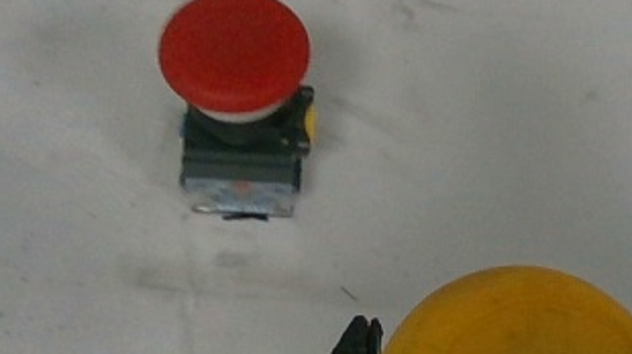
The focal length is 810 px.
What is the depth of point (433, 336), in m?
0.085
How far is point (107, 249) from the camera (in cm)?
25.1
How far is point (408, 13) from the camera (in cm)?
31.4
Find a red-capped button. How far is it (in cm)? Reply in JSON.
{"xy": [233, 45], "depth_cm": 20.7}
